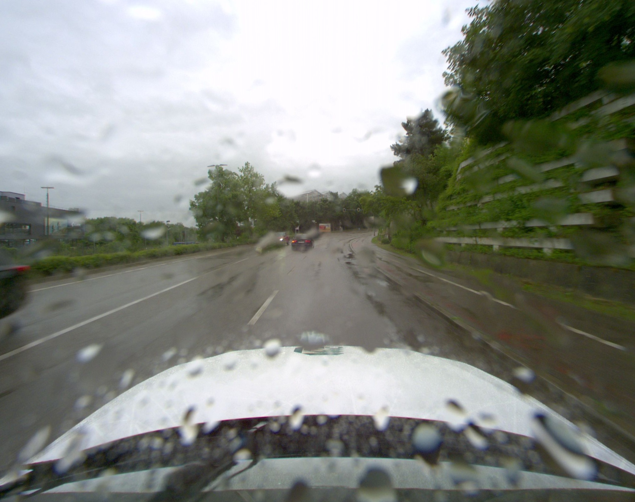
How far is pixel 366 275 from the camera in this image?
34.4ft

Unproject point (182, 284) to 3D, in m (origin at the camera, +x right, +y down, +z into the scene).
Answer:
(-3.97, 0.96, 8.85)

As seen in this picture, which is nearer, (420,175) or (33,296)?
(33,296)

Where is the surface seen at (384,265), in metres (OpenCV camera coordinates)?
(2.82, 0.56, 12.80)

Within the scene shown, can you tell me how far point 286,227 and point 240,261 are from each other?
34421mm

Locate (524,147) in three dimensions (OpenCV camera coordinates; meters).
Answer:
(7.45, -3.70, 10.69)

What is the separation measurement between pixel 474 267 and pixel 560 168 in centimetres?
418

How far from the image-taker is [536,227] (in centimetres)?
899

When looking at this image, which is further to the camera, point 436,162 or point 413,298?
point 436,162

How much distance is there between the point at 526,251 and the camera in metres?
8.75

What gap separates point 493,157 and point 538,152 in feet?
10.4

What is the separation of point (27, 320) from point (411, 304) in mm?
6771

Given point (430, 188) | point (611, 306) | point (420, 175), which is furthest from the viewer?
point (430, 188)

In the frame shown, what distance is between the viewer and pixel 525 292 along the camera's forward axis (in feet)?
22.6

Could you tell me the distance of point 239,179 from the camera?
124ft

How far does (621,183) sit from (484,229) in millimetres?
4677

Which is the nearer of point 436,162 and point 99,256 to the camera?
point 99,256

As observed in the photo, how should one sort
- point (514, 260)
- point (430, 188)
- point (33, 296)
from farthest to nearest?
point (430, 188)
point (514, 260)
point (33, 296)

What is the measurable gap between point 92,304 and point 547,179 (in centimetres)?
1224

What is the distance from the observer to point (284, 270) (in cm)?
1191

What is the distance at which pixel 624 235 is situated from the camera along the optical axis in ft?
21.7

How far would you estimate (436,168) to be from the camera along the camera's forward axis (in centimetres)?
2625

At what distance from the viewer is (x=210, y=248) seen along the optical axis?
24.5 m
